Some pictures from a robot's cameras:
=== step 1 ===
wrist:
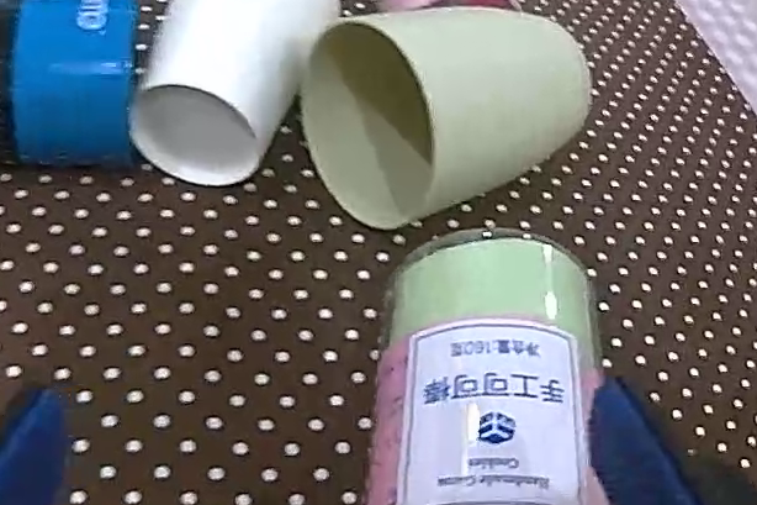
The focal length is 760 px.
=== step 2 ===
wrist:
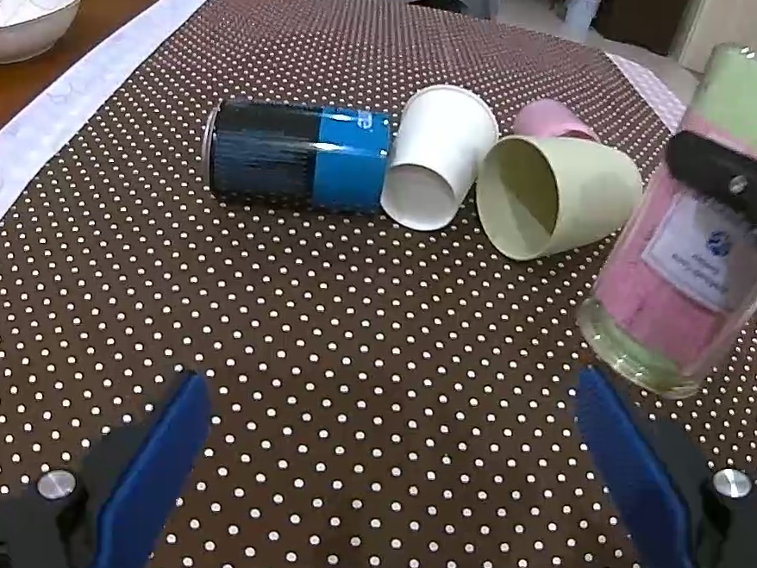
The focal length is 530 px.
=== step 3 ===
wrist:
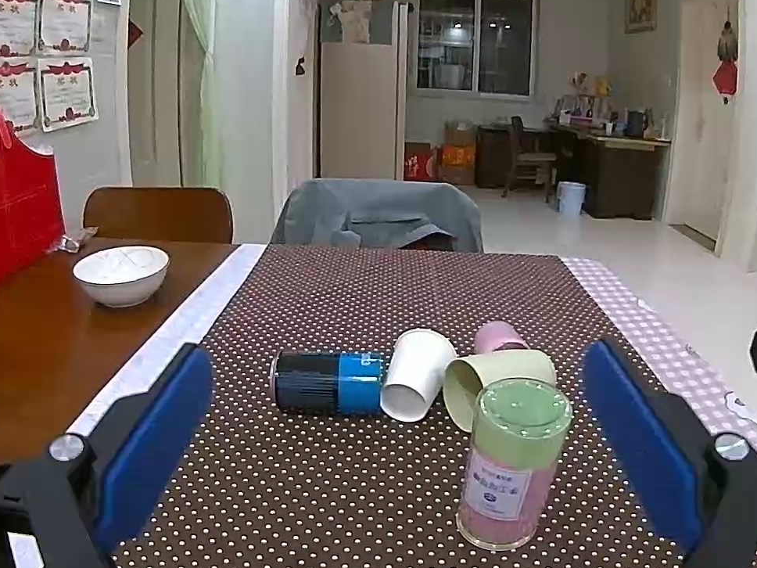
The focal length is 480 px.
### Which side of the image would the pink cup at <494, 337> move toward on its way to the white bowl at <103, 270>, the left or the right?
left

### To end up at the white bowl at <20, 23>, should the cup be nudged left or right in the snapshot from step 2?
left

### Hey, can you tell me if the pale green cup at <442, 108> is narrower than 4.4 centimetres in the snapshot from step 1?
no

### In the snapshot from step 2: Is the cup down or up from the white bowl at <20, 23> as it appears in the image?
down

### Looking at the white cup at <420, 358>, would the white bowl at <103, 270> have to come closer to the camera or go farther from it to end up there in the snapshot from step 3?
closer

